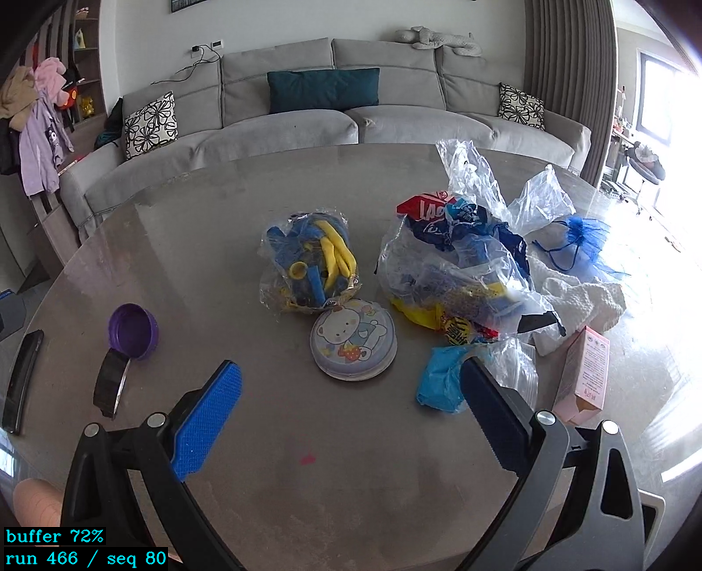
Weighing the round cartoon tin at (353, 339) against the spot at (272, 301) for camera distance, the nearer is the round cartoon tin at (353, 339).
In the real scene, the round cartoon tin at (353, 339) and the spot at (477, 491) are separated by 11.8 cm, point to point.
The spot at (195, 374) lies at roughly 16.0 cm from the camera.
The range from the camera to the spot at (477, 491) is 10.2 cm.
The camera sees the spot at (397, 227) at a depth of 21.9 cm.
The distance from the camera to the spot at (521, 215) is 21.2 cm.
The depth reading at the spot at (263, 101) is 124.2 cm.
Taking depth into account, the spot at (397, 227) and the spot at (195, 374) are 19.3 cm apart.
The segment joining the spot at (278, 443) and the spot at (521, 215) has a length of 26.9 cm.
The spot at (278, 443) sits 12.9 cm from the camera.
